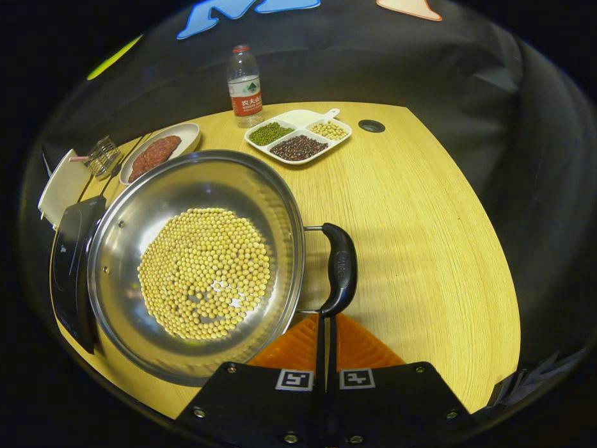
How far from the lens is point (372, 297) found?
0.175m

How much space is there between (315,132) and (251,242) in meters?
0.241

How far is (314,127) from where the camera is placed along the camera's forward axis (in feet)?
1.080

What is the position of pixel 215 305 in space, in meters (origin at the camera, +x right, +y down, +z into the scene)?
(-0.084, 0.089, 0.176)

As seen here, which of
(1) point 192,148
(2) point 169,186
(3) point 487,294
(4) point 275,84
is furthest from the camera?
(4) point 275,84

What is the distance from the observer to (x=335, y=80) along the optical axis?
0.379 m

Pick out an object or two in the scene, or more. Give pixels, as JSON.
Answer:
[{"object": "induction cooktop", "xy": [71, 251]}]

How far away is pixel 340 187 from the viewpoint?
0.258 meters

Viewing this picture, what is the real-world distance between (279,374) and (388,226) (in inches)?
8.00

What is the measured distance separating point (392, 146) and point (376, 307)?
29.2cm

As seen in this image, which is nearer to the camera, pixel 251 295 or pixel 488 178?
pixel 251 295

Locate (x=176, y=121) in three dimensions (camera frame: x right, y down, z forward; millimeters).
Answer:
(-380, -348, 461)

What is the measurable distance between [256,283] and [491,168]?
0.677 meters

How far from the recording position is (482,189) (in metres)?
0.436

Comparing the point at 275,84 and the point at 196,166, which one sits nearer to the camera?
the point at 196,166

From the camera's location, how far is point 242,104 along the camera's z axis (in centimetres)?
32.6

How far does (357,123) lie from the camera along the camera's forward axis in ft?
1.166

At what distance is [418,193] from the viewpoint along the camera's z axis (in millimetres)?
241
